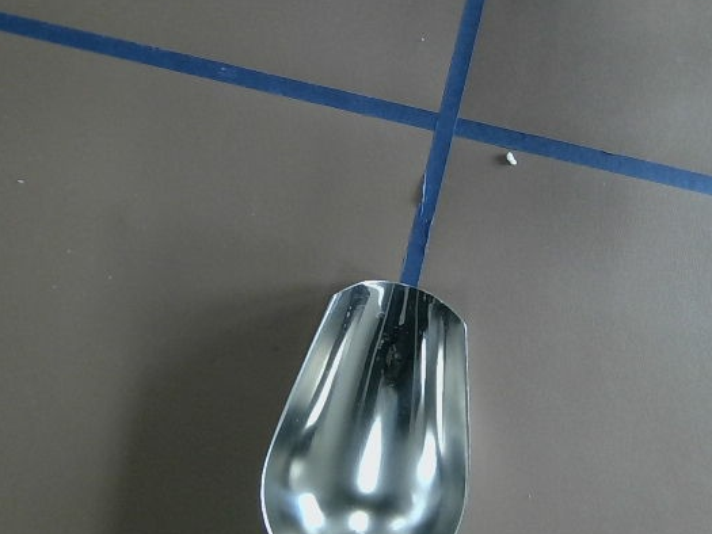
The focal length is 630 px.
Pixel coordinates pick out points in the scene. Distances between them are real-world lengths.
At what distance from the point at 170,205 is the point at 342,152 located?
0.10 meters

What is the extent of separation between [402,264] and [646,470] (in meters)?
0.17

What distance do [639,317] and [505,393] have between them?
8.4 cm

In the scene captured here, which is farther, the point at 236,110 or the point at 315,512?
the point at 236,110

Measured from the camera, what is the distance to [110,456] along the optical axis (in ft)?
1.12

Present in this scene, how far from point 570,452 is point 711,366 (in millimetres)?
90

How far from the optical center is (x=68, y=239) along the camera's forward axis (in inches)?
13.55

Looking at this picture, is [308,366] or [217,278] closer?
[308,366]

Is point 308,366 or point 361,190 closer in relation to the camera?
point 308,366

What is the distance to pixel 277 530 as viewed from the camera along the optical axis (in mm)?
296

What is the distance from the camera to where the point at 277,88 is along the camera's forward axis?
0.34 meters

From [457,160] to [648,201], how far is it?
107 mm

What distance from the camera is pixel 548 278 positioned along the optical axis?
33.5 centimetres

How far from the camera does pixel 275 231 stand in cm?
34.1

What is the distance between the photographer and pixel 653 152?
13.17 inches

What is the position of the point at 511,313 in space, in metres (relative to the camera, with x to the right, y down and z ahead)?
(0.084, 0.025, 0.336)

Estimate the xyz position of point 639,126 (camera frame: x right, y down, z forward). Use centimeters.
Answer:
(15.5, -7.7, 33.5)

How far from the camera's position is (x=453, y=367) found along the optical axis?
324 mm

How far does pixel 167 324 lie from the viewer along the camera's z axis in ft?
1.12

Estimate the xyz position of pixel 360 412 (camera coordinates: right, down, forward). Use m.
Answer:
(0.002, 0.073, 0.316)

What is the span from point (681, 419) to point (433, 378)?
14.0 cm
